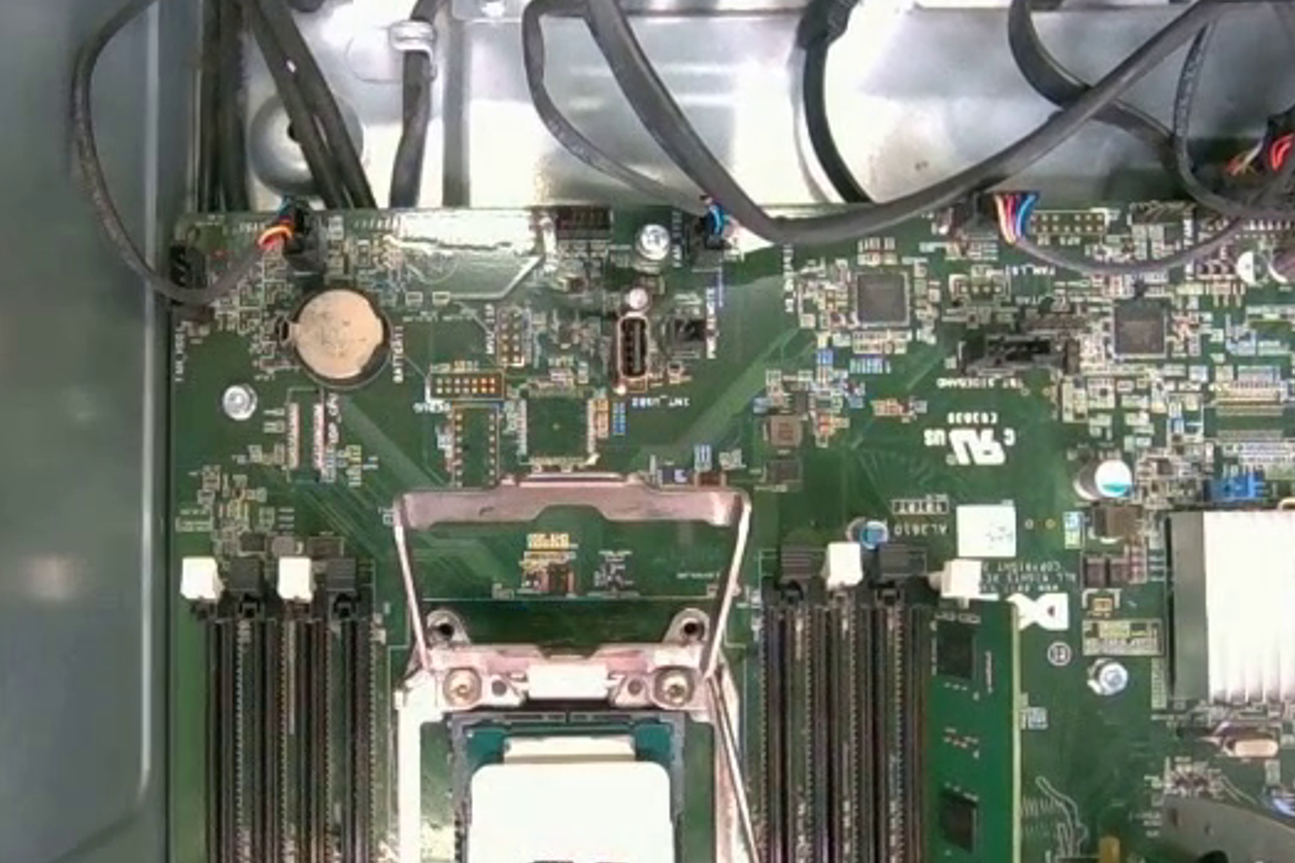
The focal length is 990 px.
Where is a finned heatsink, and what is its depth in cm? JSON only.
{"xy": [1249, 597], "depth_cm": 20.5}
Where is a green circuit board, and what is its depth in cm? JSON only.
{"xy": [918, 389], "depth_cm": 22.0}
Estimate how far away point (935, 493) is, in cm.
22.0
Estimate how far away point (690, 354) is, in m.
0.221
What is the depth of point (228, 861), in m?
0.217
